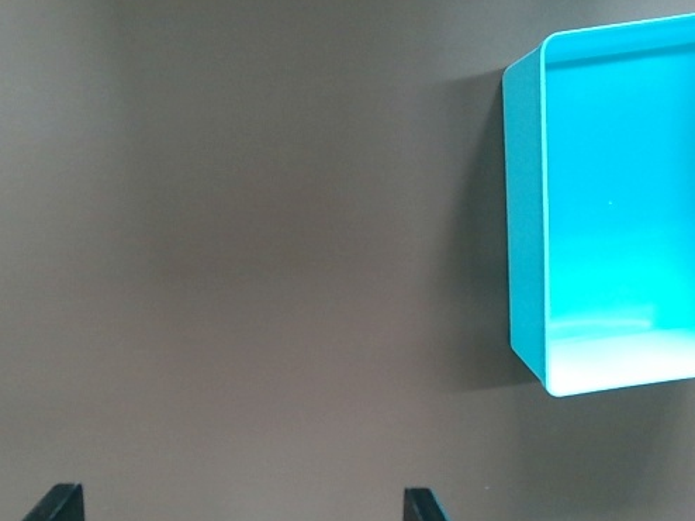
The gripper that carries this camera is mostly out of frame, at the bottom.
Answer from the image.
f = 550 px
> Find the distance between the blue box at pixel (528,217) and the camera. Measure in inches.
Approx. 20.2 inches.
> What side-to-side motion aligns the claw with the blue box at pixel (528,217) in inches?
Right 9.6 inches.
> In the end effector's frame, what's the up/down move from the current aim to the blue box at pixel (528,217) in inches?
Up 3.9 inches.
